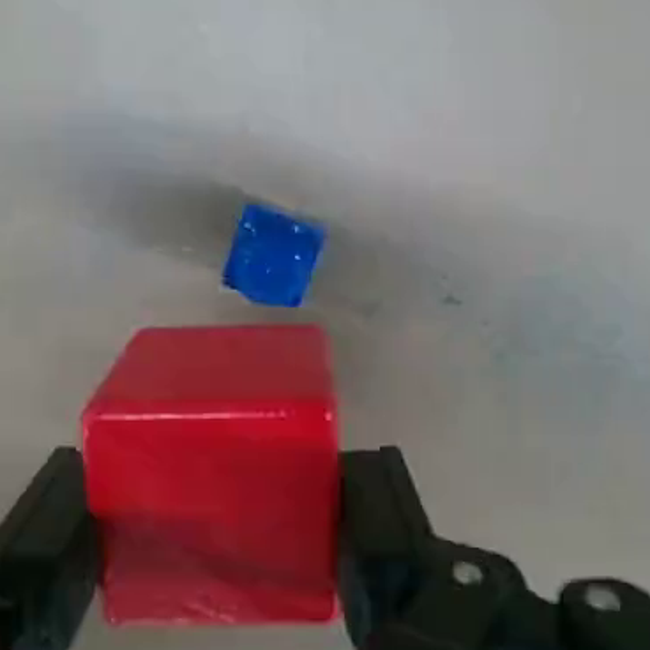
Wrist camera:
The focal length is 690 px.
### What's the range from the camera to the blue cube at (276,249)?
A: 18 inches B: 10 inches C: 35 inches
B

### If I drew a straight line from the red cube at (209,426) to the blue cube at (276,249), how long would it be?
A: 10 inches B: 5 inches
B

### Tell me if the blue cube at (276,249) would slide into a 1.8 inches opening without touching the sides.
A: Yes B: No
A

